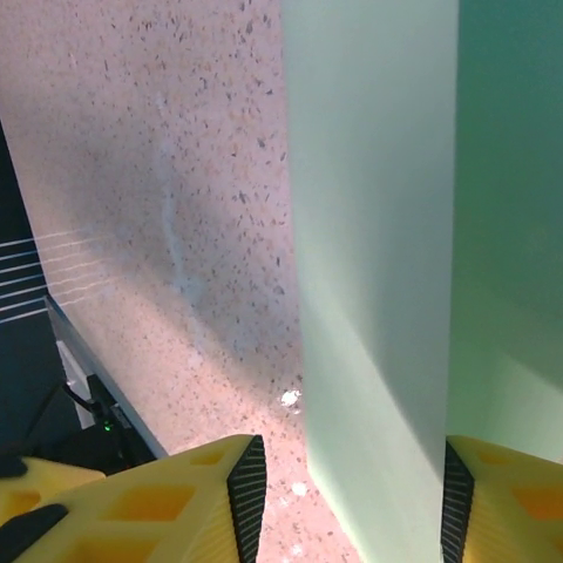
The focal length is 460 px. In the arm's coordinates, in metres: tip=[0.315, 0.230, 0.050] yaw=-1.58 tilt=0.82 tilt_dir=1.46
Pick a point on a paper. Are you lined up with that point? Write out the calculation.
Paper: at (370, 235)
Spot straight below the gripper: (462, 378)
Error right in the picture ≈ -0.032 m
Error up in the picture ≈ 0.032 m
Picture right, in the arm's axes = (cos(yaw), sin(yaw)) = (cos(-1.58), sin(-1.58)) = (-0.009, -1.000)
Picture up, in the arm's axes = (-sin(yaw), cos(yaw)) = (1.000, -0.009)
Move = error right · picture right + error up · picture up = -0.032 · (-0.009, -1.000) + 0.032 · (1.000, -0.009) = (0.032, 0.032) m
Goal = tip + move = (0.315, 0.230) + (0.032, 0.032) = (0.347, 0.262) m
Distance to move = √(0.032² + 0.032²) = 0.045 m
Lined up (within 0.02 m)? 0.045 ≥ 0.02, so no
